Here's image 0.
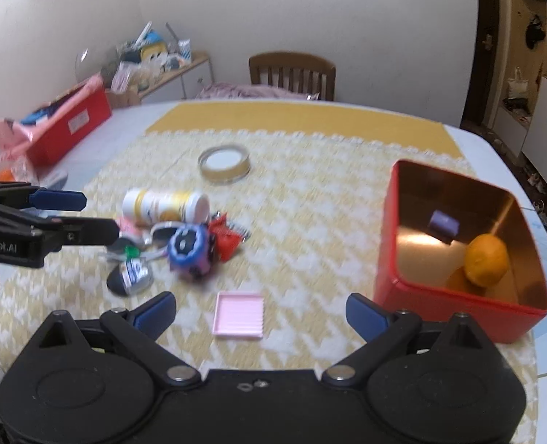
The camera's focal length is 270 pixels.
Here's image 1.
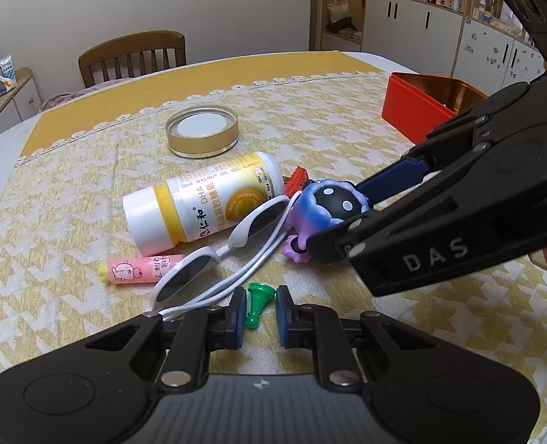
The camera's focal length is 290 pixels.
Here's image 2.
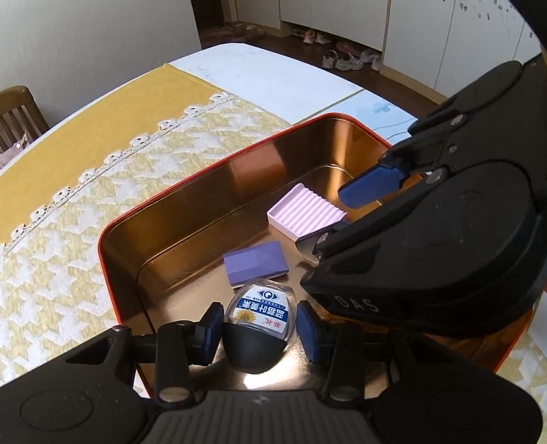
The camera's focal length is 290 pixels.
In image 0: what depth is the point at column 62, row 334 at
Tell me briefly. The point at column 62, row 334 sits about 6.4 cm away.
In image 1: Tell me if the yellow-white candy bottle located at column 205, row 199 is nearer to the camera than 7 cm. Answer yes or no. No
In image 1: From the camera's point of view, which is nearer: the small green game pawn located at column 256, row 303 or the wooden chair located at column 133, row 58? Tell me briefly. Looks like the small green game pawn.
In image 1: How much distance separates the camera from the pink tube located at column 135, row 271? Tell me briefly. Maybe 16.3 cm.
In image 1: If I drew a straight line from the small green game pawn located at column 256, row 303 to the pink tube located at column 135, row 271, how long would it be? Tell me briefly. Around 7.8 cm.
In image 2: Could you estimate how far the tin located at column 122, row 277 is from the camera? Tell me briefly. The camera is 15.3 cm from the tin located at column 122, row 277.
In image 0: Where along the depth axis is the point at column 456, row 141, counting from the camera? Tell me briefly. It's about 46.5 cm away.
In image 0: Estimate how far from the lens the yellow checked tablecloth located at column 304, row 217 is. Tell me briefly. 32.2 cm or so.
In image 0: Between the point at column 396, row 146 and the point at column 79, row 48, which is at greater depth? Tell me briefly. The point at column 79, row 48, I'd say.
